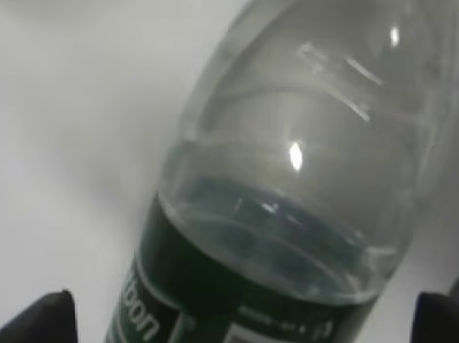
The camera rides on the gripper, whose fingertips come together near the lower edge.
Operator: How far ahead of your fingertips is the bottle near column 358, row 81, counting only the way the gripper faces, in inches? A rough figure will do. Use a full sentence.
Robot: The forward offset of the bottle near column 358, row 81 from the gripper's fingertips along the gripper's axis is 2 inches.
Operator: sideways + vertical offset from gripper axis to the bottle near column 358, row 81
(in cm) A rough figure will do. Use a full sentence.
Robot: To line the gripper up with the bottle near column 358, row 81 in its own frame, it should move 3 centimeters to the right and 4 centimeters up.
